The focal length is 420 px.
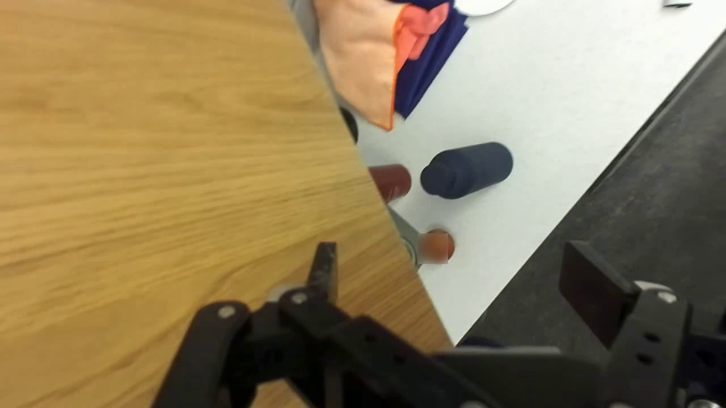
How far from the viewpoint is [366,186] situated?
0.912 ft

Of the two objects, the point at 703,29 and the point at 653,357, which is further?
the point at 703,29

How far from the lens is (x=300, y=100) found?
0.273m

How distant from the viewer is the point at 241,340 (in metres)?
0.104

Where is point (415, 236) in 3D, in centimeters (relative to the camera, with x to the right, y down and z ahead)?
(10.6, 6.6, 87.7)

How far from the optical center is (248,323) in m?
0.108

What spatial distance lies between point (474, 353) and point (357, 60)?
2.605ft

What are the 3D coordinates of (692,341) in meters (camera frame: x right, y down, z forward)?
(0.087, 0.036, 0.111)

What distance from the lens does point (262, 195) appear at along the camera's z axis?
0.224 meters

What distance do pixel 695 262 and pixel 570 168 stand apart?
105.0 cm

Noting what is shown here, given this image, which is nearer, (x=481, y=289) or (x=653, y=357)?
(x=653, y=357)

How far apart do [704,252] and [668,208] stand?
0.565ft

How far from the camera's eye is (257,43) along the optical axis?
10.67 inches

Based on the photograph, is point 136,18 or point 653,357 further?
point 136,18

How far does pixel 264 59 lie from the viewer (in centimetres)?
26.8

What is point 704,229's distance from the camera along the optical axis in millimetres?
1336

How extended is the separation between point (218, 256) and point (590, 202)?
1.597 metres

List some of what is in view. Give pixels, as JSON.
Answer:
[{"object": "door", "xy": [170, 141]}]
